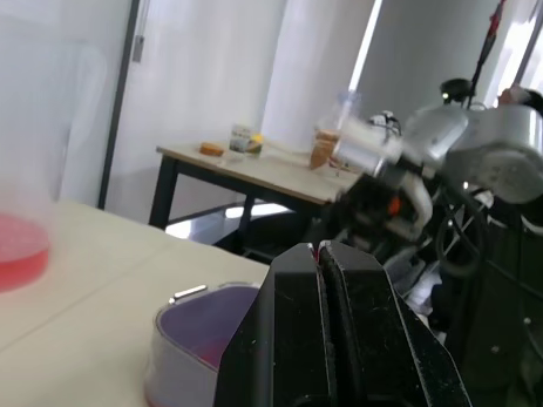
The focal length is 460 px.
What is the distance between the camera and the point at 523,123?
33.5 cm

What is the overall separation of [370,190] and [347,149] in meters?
0.03

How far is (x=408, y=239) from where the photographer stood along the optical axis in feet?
1.02

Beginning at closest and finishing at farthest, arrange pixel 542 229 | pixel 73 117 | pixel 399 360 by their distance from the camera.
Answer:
pixel 399 360 < pixel 542 229 < pixel 73 117

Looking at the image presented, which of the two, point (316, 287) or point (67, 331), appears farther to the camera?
point (67, 331)

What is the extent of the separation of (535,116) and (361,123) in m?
0.15

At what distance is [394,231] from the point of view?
0.31 m

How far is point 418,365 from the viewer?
5.9cm

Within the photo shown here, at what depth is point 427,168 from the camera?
12.28 inches

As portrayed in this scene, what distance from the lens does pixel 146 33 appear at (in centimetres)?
130.0

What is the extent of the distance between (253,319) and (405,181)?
25.1 cm

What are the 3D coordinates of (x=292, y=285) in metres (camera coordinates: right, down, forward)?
(0.003, 0.013, 0.071)

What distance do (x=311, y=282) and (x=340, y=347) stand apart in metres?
0.01

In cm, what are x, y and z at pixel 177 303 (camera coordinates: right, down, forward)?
(-7.5, 8.0, 36.7)

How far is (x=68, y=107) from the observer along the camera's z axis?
0.49 m

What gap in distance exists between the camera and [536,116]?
13.41 inches

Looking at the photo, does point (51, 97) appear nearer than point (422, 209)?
No

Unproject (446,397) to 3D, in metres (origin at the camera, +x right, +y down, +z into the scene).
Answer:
(0.022, 0.024, 0.057)

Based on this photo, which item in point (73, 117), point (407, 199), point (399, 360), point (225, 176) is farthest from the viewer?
point (225, 176)

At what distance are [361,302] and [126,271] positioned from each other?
0.55m

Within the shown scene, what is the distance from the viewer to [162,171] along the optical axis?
1.34 m

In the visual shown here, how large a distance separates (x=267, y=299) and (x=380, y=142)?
24.0 centimetres
